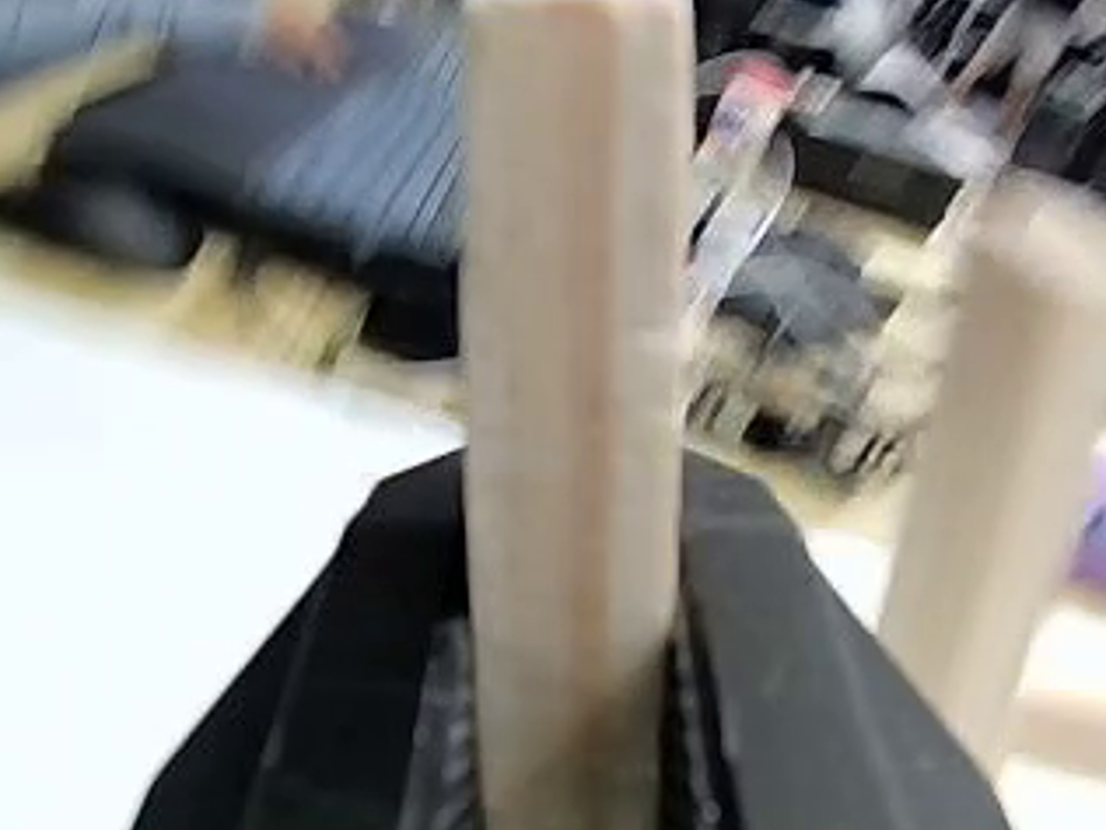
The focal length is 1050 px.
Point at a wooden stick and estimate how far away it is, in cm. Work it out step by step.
Position in the image: (575, 278)
Opposite edges: (469, 612), (672, 614)
Size in the image = √((672 − 469)² + (614 − 612)²) = 203 px
Real size ≈ 1.3 cm
Distance = focal length × real size ÷ size in the image = 1050 × 1.3 ÷ 203 = 6.7 cm
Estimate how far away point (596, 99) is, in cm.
6.1
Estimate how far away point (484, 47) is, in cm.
6.1
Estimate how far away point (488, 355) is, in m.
0.06
